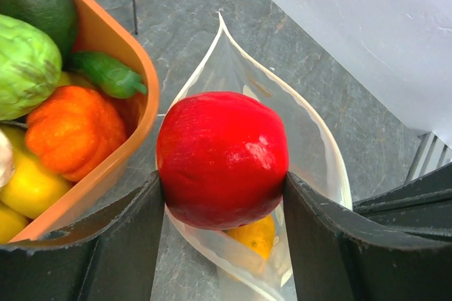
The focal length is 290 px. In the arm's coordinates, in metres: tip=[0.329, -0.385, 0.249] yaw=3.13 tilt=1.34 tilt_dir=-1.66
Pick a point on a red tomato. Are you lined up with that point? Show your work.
Red tomato: at (222, 140)
Spot straight below the gripper: (223, 179)
Gap right in the picture ≈ -0.010 m
Gap up in the picture ≈ 0.009 m
Picture right, in the arm's axes = (cos(yaw), sin(yaw)) = (cos(3.13), sin(3.13)) = (-1.000, 0.012)
Picture up, in the arm's axes = (-sin(yaw), cos(yaw)) = (-0.012, -1.000)
Move = gap right × picture right + gap up × picture up = -0.010 × (-1.000, 0.012) + 0.009 × (-0.012, -1.000) = (0.010, -0.009) m
New position = tip + move = (0.329, -0.385) + (0.010, -0.009) = (0.339, -0.394) m
Distance to move = √(0.010² + (-0.009)²) = 0.013 m
Lined up (within 0.02 m)? 0.013 < 0.02, so yes
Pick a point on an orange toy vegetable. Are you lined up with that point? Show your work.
Orange toy vegetable: at (76, 133)
Spot straight below the gripper: (223, 179)
Gap right in the picture ≈ -0.092 m
Gap up in the picture ≈ 0.054 m
Picture right, in the arm's axes = (cos(yaw), sin(yaw)) = (cos(3.13), sin(3.13)) = (-1.000, 0.012)
Picture up, in the arm's axes = (-sin(yaw), cos(yaw)) = (-0.012, -1.000)
Move = gap right × picture right + gap up × picture up = -0.092 × (-1.000, 0.012) + 0.054 × (-0.012, -1.000) = (0.091, -0.055) m
New position = tip + move = (0.329, -0.385) + (0.091, -0.055) = (0.420, -0.440) m
Distance to move = √(0.091² + (-0.055)²) = 0.106 m
Lined up (within 0.02 m)? 0.106 ≥ 0.02, so no
